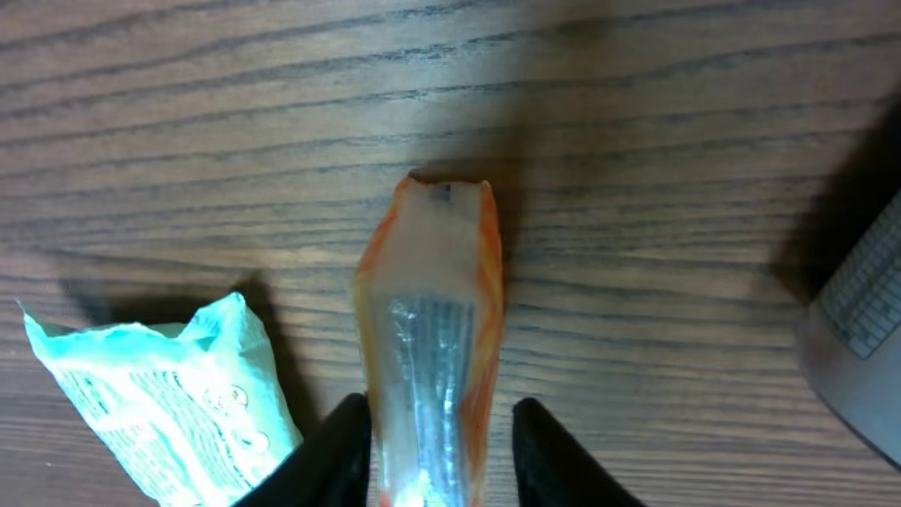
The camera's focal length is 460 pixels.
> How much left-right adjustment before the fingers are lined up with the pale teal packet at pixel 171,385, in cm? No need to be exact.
Looks like 8 centimeters to the left.
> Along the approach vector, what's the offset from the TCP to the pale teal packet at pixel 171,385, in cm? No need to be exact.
Estimated 4 centimeters.
